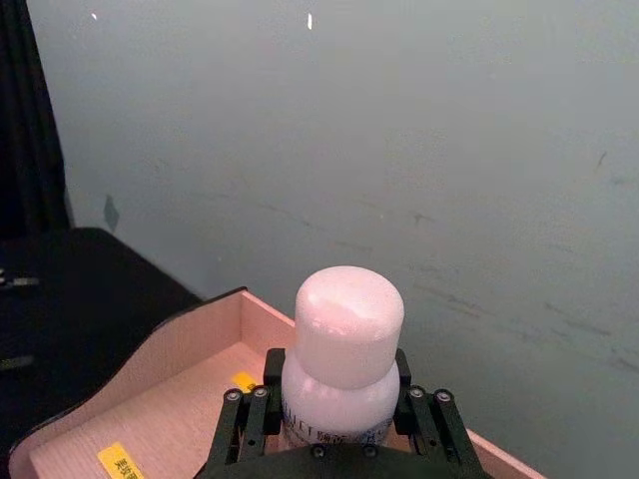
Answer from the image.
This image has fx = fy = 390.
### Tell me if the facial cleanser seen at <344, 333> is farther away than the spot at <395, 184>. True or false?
False

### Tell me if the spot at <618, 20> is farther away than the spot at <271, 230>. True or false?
False

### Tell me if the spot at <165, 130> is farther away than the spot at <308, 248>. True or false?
True

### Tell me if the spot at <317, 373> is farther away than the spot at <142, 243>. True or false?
False

